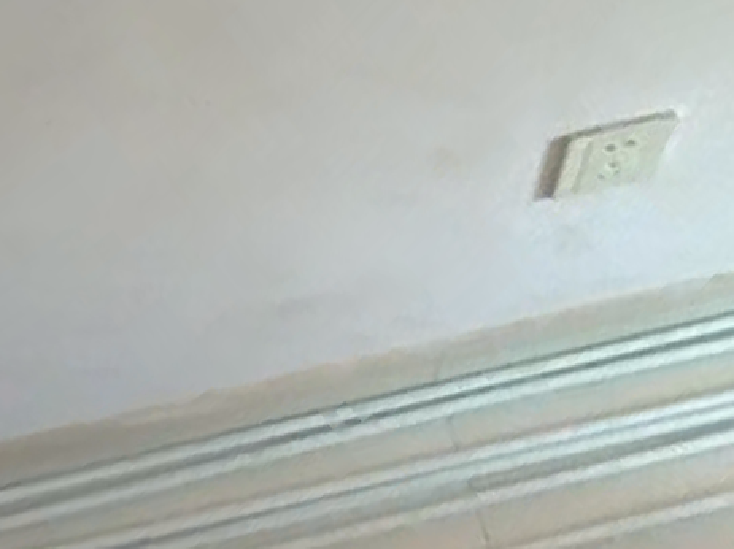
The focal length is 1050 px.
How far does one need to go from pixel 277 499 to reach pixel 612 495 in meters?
0.332

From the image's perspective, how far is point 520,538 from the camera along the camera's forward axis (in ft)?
3.382

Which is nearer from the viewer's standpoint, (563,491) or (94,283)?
(94,283)

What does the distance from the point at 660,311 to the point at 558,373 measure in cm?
13.5

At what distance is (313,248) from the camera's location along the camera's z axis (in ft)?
2.730

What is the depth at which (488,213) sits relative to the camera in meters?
0.851

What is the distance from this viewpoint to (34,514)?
3.308 ft

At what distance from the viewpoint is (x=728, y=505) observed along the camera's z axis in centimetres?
106.3

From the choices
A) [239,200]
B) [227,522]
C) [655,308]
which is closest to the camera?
[239,200]

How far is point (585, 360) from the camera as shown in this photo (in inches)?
43.81

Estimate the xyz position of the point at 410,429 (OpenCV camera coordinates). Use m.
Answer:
(0.044, 0.155, 1.065)

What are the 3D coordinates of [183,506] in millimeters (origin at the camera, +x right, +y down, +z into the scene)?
(-176, 223, 1011)

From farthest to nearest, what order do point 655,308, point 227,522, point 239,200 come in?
point 655,308, point 227,522, point 239,200

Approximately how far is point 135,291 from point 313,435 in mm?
301

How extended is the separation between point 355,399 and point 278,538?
0.508 ft

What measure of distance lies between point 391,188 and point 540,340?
37.8 cm

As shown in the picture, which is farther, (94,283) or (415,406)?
(415,406)

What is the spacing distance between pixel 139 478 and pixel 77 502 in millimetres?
63

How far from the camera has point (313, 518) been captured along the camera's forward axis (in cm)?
101.4

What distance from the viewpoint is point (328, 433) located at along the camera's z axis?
1.047 meters

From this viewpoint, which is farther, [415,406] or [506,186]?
[415,406]

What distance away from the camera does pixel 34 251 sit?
29.20 inches

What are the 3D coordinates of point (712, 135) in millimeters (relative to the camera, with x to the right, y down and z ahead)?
(281, -113, 864)
